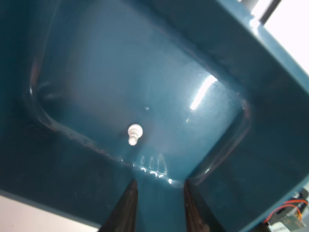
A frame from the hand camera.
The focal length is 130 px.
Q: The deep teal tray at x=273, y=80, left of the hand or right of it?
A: I'd say right.
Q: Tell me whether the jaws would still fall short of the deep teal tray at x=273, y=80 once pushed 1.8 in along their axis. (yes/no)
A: No.
